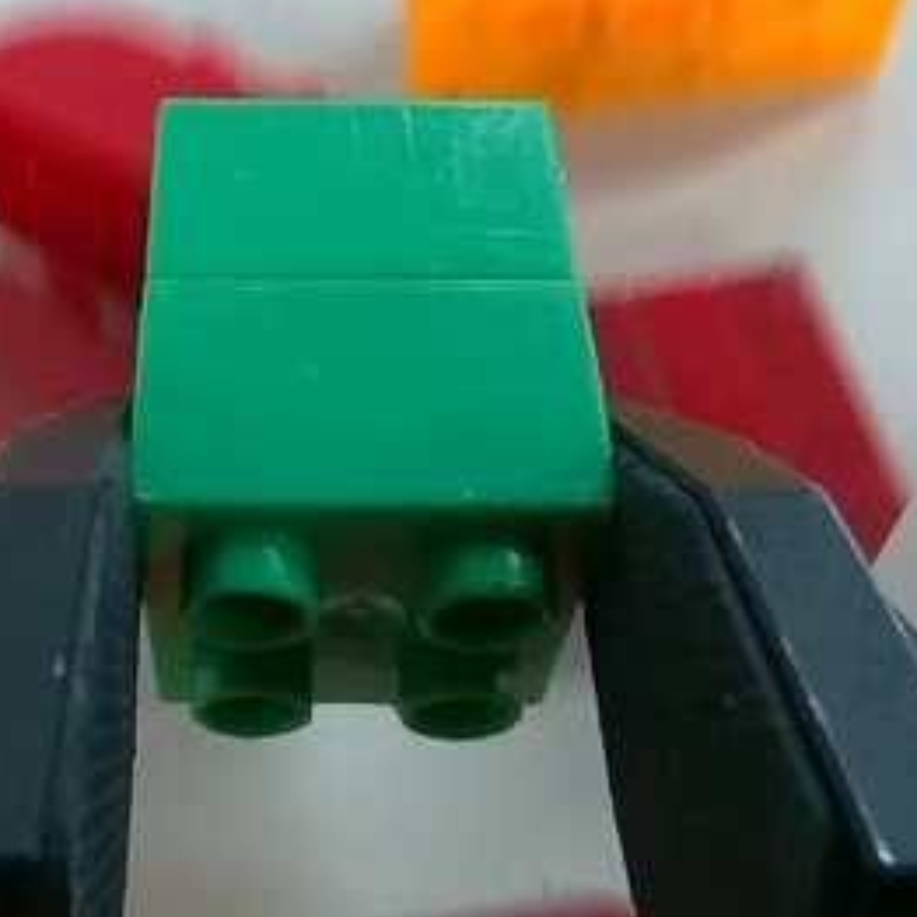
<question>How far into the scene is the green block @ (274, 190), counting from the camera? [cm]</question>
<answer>About 10.1 cm</answer>
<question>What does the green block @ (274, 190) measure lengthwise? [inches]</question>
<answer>About 1.2 in</answer>
